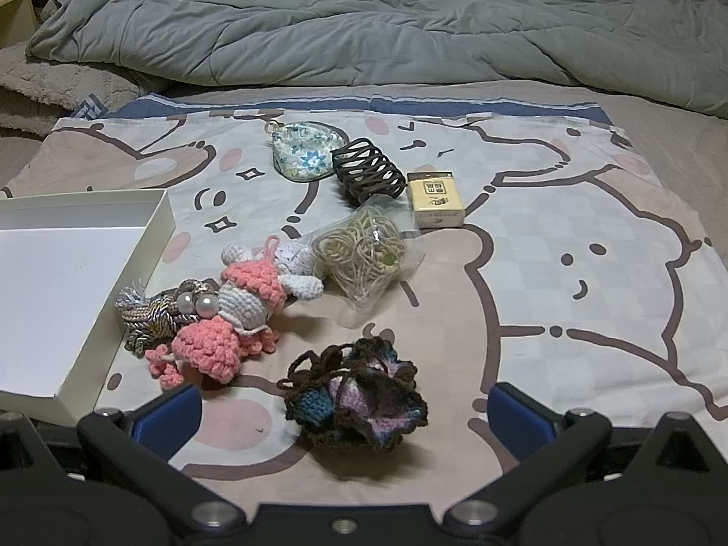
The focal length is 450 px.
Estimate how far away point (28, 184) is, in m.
0.536
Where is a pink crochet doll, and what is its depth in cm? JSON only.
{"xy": [254, 289], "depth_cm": 32.1}
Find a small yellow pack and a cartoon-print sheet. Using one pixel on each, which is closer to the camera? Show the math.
Small yellow pack: at (435, 203), depth ≈ 44.5 cm
Cartoon-print sheet: at (581, 286), depth ≈ 37.5 cm
Compare the depths: 37.5 < 44.5
Closer to the camera: cartoon-print sheet
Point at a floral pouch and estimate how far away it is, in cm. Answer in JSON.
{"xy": [303, 147], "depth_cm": 52.0}
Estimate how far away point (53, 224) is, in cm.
47.4
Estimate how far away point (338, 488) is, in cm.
26.6
